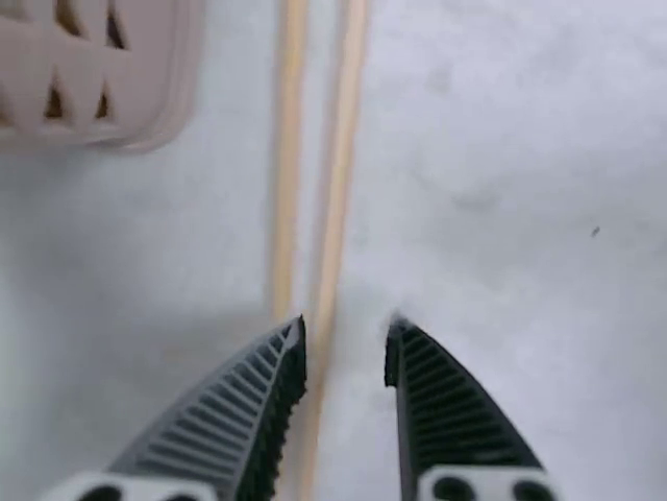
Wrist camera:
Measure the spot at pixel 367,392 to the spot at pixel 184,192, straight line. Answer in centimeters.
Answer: Best guess: 8.2 centimeters.
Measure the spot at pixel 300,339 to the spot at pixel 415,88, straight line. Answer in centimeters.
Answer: Best guess: 7.2 centimeters.
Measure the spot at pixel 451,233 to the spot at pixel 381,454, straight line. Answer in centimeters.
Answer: Best guess: 7.7 centimeters.
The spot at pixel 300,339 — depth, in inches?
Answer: Its depth is about 4.8 inches.
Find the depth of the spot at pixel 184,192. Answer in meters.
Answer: I'd say 0.134 meters.
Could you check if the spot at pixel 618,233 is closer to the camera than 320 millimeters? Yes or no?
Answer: yes
